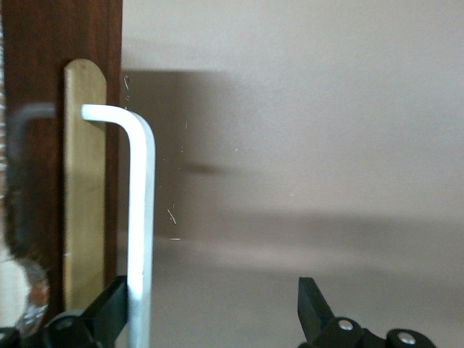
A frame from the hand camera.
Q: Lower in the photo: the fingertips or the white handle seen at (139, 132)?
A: The fingertips are lower in the photo.
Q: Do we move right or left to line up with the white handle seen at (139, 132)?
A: Left for the white handle seen at (139, 132).
